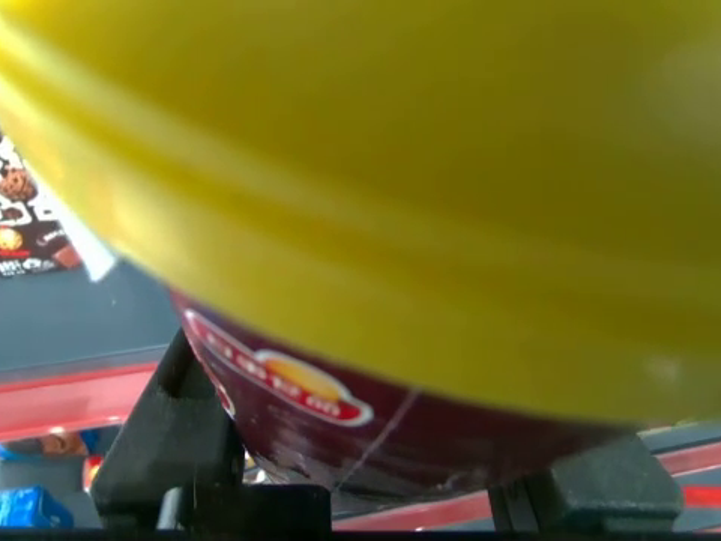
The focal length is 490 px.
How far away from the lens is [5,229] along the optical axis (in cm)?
30.7

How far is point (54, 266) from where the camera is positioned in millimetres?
339

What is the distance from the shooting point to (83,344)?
30.7 centimetres

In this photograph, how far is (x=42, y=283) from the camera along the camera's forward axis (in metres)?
0.337

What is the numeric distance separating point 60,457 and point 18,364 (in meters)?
0.406

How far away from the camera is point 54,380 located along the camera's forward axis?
29.2cm

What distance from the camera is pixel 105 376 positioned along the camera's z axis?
0.298 m

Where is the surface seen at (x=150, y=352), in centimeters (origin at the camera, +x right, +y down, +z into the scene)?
(-13.6, 5.3, 30.9)

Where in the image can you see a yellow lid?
(434, 181)

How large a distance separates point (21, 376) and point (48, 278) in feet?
0.262

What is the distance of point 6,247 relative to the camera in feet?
1.037

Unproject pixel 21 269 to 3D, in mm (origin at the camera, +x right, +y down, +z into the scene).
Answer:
(-242, -1, 332)

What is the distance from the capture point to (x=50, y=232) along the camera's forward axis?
0.318 metres
